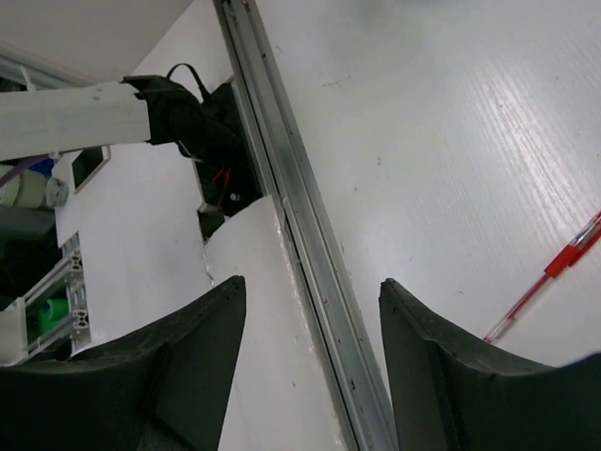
[request] I need to center on the red pen. Shift left or right?
[reply] Right.
[request] What's the depth of the red pen in this frame?
[reply] 306 mm.
